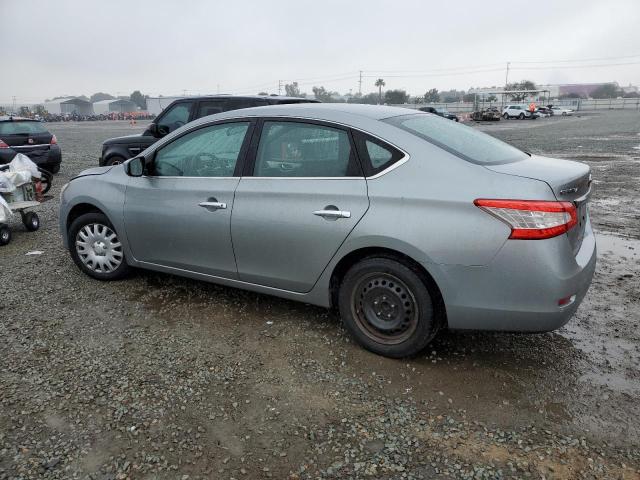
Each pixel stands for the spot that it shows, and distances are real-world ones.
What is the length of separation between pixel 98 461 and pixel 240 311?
190cm

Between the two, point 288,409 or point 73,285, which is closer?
point 288,409

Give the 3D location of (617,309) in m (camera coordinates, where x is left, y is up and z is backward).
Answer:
(-2.58, -0.60, -4.39)

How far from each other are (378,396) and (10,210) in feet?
18.6

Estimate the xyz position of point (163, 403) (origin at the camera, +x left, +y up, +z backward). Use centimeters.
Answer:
(95, -100, -309)

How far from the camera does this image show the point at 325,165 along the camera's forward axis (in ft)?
12.1

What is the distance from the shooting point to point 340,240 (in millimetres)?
3504

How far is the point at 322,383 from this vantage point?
3.31 meters

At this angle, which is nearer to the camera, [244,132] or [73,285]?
[244,132]

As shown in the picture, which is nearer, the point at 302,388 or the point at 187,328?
the point at 302,388

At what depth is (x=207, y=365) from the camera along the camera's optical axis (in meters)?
3.52

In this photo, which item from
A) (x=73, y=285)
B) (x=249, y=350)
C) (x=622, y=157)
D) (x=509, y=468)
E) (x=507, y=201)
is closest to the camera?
(x=509, y=468)

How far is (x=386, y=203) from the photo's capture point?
3.34 metres

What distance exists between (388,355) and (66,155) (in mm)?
17966

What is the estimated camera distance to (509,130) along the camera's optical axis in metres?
32.0

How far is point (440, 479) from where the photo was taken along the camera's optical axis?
2479 mm

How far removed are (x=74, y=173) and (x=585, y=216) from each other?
1259cm

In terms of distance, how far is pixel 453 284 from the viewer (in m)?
3.18

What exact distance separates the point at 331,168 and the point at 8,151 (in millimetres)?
9004

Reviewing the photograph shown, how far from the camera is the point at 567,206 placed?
3.06m

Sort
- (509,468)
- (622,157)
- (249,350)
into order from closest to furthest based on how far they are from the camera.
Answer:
1. (509,468)
2. (249,350)
3. (622,157)

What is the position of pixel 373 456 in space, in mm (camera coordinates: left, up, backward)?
(-279, -1127, -2635)

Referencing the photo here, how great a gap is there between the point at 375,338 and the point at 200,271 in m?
1.65
